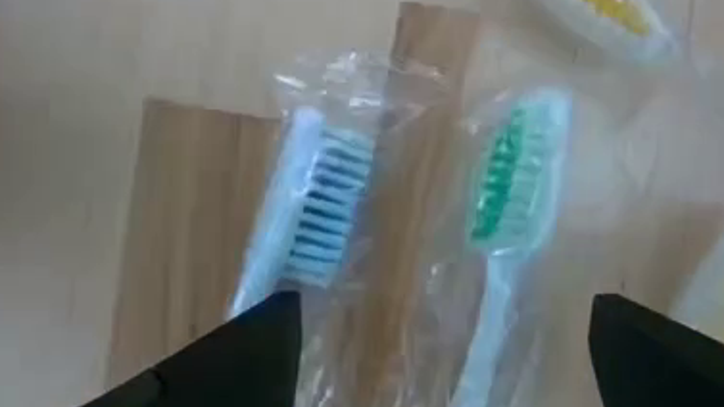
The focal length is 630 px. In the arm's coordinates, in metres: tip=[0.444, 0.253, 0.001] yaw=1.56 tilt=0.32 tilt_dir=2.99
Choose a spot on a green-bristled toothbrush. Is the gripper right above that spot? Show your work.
Green-bristled toothbrush: pixel (513, 202)
Spot straight below the gripper: (441, 309)
Offset right in the image ~ 0.014 m
Offset up in the image ~ 0.020 m
Image right, in the arm's axes = (cos(yaw), sin(yaw)) = (cos(1.56), sin(1.56)) = (0.011, 1.000)
Image up, in the arm's axes = (-sin(yaw), cos(yaw)) = (-1.000, 0.011)
Move = offset right * image right + offset up * image up = 0.014 * (0.011, 1.000) + 0.020 * (-1.000, 0.011) = (-0.020, 0.014) m
Goal = tip + move = (0.444, 0.253) + (-0.020, 0.014) = (0.424, 0.267) m
Length of the move = sqrt((-0.020)**2 + 0.014**2) = 0.024 m
Lined up (within 0.02 m)? 0.024 >= 0.02, so no
